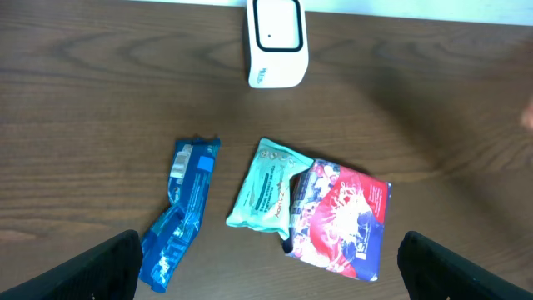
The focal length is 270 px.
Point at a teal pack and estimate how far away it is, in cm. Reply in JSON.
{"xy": [260, 213], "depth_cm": 33.5}
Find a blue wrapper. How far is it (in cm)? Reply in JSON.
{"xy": [171, 234], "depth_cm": 30.4}
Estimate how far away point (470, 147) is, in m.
0.505
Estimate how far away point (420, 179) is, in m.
0.452
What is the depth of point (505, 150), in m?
0.525
